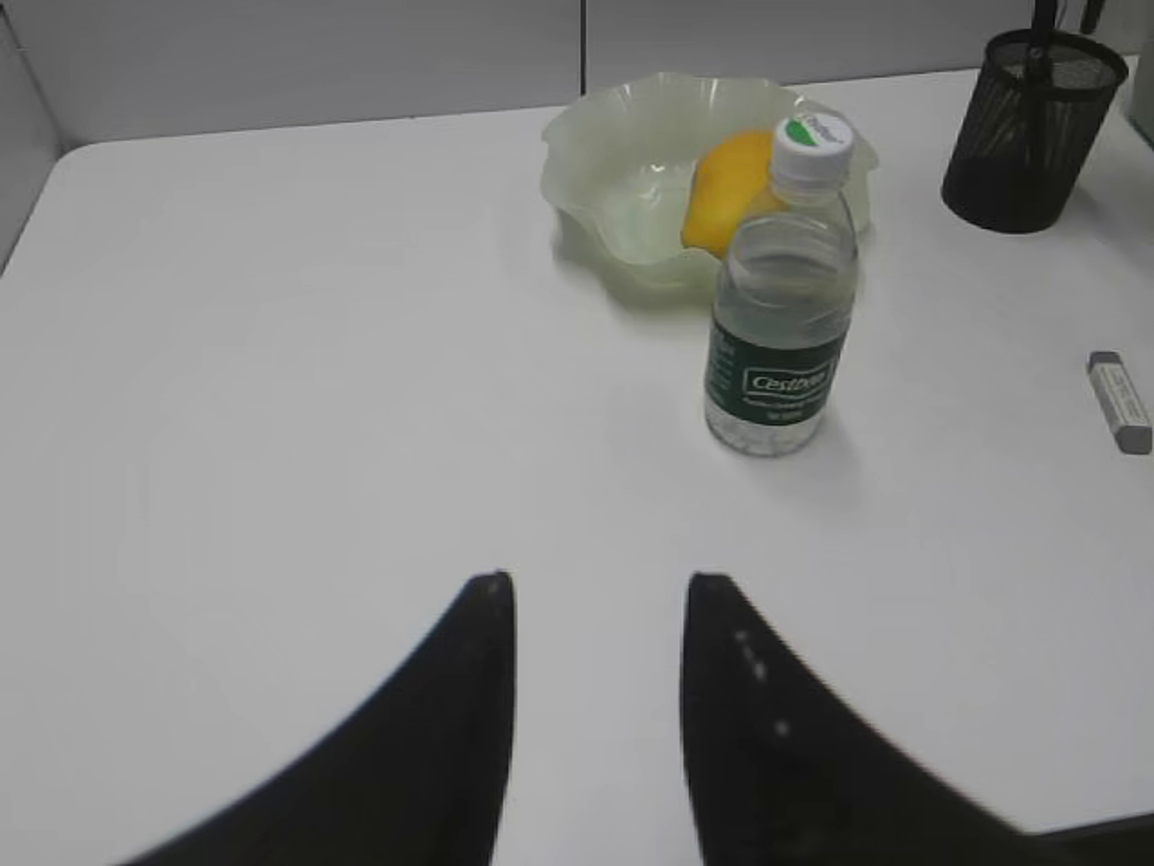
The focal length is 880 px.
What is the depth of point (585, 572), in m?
0.40
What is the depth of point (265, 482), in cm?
44.2
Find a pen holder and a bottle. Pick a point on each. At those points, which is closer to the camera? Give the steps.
Pen holder: pixel (1028, 134), depth ≈ 53.6 cm
Bottle: pixel (787, 280), depth ≈ 37.6 cm
Comparison: 37.6 < 53.6
Closer to the camera: bottle
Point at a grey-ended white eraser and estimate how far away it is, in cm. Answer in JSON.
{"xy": [1127, 419], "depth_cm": 45.1}
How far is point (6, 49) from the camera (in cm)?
59.0
